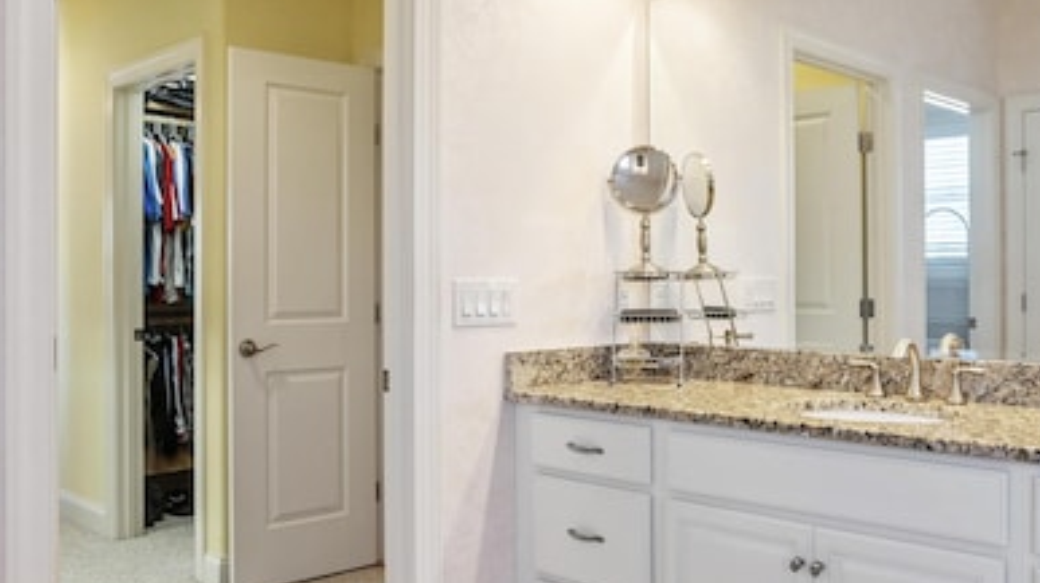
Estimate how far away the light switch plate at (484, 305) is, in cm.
260.5
